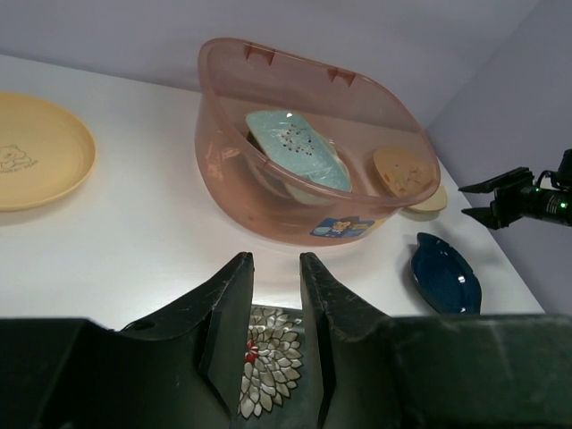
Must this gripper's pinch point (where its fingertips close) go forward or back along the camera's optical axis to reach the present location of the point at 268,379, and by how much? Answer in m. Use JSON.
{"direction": "forward", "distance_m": 0.255}

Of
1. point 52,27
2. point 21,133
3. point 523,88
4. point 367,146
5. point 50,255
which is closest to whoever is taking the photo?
point 50,255

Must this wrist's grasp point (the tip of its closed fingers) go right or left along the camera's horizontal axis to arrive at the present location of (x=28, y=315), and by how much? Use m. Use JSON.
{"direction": "left", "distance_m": 0.256}

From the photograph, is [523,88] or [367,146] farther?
[523,88]

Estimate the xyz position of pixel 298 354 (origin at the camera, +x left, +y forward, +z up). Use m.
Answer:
(-0.013, 0.439, -0.169)

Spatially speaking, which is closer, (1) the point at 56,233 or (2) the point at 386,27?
(1) the point at 56,233

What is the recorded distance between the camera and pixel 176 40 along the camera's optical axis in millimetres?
607

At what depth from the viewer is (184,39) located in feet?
2.002

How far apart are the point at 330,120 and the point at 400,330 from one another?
2.442ft

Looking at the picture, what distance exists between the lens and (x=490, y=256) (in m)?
0.779

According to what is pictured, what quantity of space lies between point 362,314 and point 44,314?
1.279 feet

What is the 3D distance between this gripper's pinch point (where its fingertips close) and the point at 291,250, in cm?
39.9

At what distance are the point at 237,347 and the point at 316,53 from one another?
0.719m

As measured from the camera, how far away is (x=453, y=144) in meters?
0.953

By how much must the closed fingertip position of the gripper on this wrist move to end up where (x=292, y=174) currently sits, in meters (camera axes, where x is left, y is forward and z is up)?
(-0.011, 0.258, 0.068)

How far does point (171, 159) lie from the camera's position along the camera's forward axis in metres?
0.553

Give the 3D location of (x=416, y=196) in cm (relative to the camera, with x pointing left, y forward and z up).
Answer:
(-18.5, 50.3, 3.4)

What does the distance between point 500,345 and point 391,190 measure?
2.164 feet

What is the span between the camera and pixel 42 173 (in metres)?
0.439

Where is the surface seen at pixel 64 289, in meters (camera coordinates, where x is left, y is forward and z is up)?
(0.243, 0.376, -0.075)

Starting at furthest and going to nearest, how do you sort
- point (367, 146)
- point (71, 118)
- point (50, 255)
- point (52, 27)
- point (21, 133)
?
point (367, 146) > point (52, 27) > point (71, 118) > point (21, 133) > point (50, 255)

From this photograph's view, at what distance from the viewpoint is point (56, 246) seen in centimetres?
40.0

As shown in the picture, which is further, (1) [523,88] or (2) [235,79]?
(1) [523,88]

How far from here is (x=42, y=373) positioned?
3.1cm

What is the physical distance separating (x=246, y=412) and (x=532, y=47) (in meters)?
0.935

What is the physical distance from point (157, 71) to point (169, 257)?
386 mm

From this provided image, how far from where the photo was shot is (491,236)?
0.835 metres
